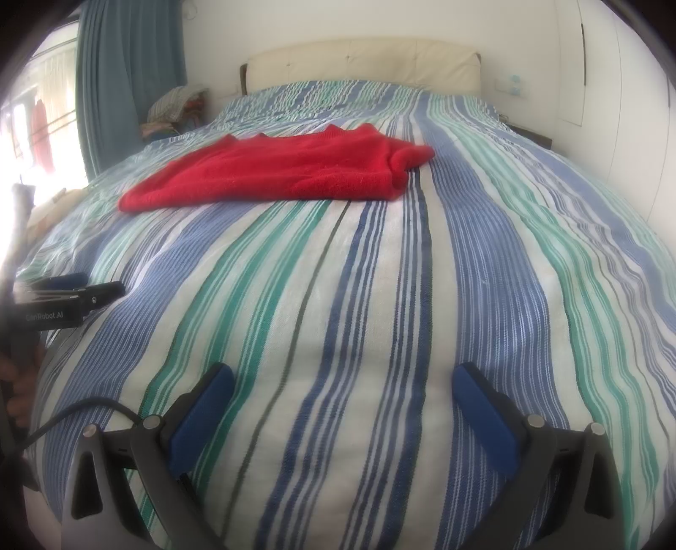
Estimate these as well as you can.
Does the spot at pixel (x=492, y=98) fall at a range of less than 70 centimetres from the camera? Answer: No.
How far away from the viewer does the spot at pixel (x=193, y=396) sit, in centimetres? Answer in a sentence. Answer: The camera is separated from the spot at pixel (x=193, y=396) by 7.1 centimetres.
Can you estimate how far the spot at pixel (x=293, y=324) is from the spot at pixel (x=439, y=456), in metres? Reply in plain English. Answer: Straight-line distance, the spot at pixel (x=439, y=456) to the spot at pixel (x=293, y=324): 0.076 metres.
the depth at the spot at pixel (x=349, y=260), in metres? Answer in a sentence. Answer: The distance between the lens and the spot at pixel (x=349, y=260) is 0.136 metres.
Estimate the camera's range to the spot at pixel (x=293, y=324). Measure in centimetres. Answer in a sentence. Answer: The spot at pixel (x=293, y=324) sits 10.7 centimetres from the camera.
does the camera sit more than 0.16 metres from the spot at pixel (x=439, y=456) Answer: No.
